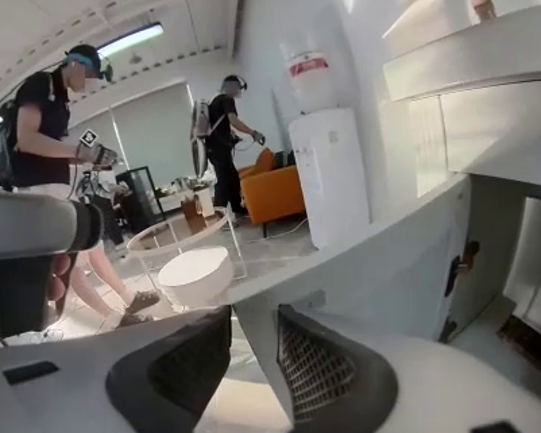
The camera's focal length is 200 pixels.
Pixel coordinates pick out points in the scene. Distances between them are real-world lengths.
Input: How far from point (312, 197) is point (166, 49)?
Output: Somewhere around 342.6cm.
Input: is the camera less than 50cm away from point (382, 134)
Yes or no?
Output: no
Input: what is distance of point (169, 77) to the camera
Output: 293.3cm.
